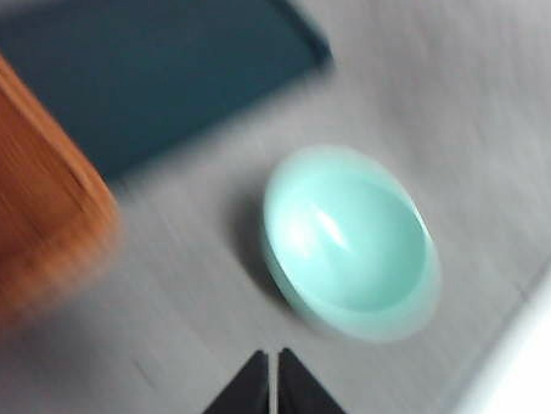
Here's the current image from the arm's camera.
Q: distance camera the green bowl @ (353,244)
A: 42.9 centimetres
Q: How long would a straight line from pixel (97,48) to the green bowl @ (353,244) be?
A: 25.1 centimetres
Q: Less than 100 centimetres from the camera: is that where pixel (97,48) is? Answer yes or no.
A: yes
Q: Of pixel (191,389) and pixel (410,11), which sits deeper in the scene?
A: pixel (410,11)
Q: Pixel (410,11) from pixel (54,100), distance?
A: 38.9 centimetres
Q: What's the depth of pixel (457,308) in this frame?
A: 43.9 centimetres
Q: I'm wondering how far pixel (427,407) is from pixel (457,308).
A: 8.8 centimetres
